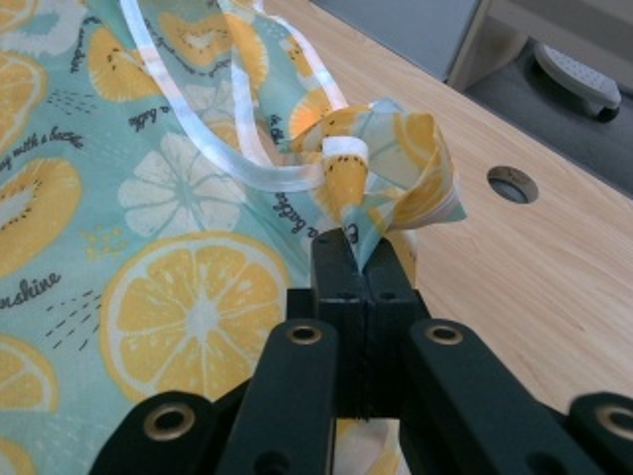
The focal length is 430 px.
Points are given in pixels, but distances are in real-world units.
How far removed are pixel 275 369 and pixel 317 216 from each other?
0.329 feet

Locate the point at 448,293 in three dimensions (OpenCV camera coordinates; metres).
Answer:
(0.096, 0.041, 0.316)

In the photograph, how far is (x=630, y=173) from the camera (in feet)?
4.613

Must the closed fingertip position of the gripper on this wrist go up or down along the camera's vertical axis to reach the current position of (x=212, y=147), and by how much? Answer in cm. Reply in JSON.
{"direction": "up", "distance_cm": 4.5}

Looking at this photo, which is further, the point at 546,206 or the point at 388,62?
the point at 388,62

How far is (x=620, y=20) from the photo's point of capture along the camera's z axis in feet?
3.662

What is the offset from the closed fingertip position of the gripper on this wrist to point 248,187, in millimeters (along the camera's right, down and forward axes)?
(-35, -27, 63)

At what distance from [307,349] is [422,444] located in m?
0.023

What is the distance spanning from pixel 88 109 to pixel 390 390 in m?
0.190

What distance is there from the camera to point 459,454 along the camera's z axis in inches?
2.04

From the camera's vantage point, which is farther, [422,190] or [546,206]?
[546,206]

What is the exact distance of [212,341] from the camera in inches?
5.68

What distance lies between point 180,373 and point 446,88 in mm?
458

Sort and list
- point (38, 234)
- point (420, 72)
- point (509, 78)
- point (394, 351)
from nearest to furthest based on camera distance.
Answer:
point (394, 351) → point (38, 234) → point (420, 72) → point (509, 78)

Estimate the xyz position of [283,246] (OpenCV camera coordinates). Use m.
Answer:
(-0.012, 0.003, 0.164)

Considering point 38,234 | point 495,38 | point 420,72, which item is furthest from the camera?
point 495,38

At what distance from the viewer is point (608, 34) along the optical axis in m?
1.149

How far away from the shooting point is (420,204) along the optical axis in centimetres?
12.4

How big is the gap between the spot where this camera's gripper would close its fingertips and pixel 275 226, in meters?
0.060

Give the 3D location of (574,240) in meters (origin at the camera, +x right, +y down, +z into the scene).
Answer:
(0.222, 0.003, 0.371)

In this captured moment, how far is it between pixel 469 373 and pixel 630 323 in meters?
0.341

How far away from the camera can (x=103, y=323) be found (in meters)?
0.149

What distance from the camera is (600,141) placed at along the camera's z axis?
149.3 cm

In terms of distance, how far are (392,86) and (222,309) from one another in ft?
1.307

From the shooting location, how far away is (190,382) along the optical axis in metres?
0.134

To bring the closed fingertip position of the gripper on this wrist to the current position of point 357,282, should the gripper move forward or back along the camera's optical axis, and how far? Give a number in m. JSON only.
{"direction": "back", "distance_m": 0.023}

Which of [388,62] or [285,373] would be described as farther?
[388,62]
